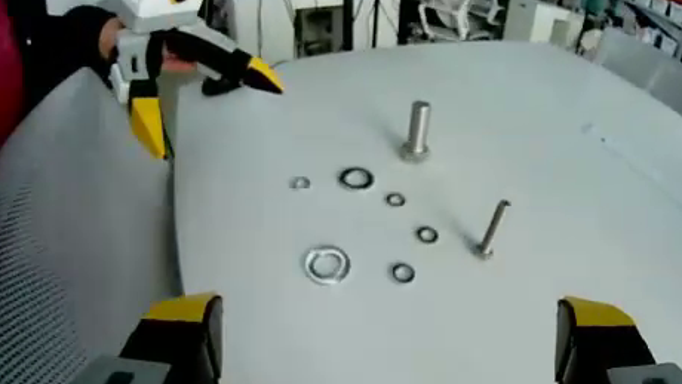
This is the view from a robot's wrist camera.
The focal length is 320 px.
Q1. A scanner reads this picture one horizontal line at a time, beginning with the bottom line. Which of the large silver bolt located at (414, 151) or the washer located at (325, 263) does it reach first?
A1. the washer

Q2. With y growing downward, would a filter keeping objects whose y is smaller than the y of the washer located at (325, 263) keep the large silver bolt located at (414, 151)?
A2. yes

